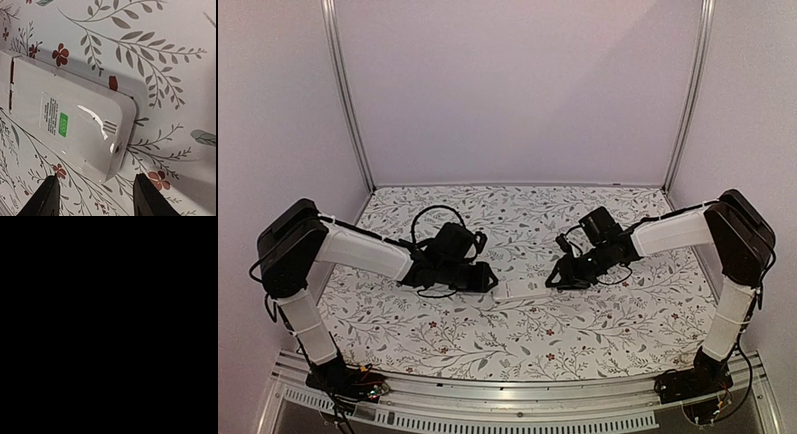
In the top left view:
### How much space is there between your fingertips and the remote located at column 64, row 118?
That's about 4.4 centimeters.

